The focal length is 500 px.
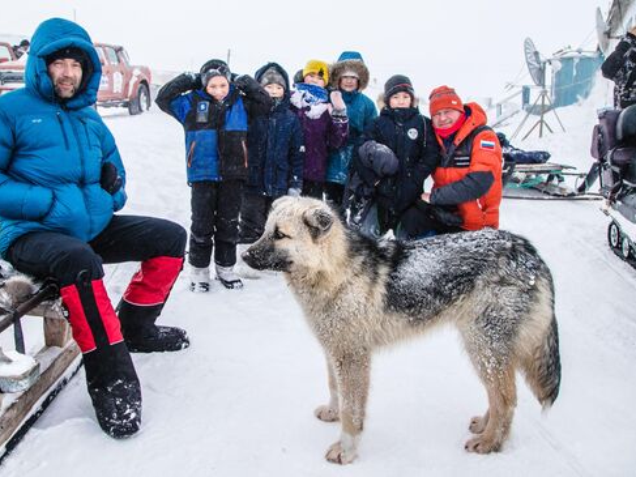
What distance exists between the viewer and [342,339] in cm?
277

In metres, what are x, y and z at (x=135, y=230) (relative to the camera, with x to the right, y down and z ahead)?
(-1.30, -0.06, 3.46)

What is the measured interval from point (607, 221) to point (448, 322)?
5.33 metres

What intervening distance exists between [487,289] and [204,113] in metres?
3.03

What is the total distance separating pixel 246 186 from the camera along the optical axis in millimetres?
5320

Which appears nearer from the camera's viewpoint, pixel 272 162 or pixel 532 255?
pixel 532 255

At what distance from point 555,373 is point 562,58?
19322 mm

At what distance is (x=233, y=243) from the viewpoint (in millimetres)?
4961

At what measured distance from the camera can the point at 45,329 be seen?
3.28 meters

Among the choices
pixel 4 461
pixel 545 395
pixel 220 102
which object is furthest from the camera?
pixel 220 102

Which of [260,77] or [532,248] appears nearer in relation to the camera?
[532,248]

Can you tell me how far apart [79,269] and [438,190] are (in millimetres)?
2734

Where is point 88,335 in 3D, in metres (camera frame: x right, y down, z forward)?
(-1.29, 0.54, 2.72)

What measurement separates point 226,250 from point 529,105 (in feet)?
60.5

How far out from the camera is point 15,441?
255 centimetres

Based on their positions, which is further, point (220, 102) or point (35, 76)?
point (220, 102)

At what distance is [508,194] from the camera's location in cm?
865

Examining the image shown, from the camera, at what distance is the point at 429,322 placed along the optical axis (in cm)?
294

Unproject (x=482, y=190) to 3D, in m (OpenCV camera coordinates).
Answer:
(1.25, -0.37, 3.95)

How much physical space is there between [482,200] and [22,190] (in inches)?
131

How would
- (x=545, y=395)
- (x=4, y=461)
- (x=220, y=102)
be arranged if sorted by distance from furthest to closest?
(x=220, y=102) > (x=545, y=395) > (x=4, y=461)

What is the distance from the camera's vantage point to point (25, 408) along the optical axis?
2692 millimetres

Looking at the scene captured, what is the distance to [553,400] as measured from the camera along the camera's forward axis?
2.87 m
